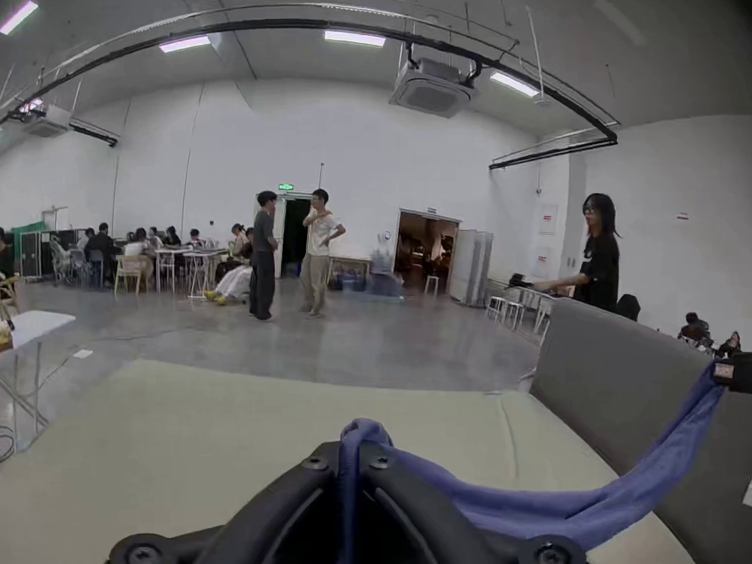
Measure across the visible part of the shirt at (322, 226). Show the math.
Real size ≈ 62.2 cm
Endpoints: (313, 255), (328, 211)
Apparent size = √((328 - 313)² + (255 - 211)²) = 46 px
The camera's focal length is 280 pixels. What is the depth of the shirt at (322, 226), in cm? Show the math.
Distance = focal length × real size / apparent size = 280 × 62.2 / 46 = 378.6 cm
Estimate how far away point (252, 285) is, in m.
3.458
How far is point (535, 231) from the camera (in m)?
6.595
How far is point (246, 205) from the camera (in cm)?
620.0
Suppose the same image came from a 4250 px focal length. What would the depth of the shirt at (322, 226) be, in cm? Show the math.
Distance = focal length × real size / apparent size = 4250 × 62.2 / 46 = 5746.7 cm
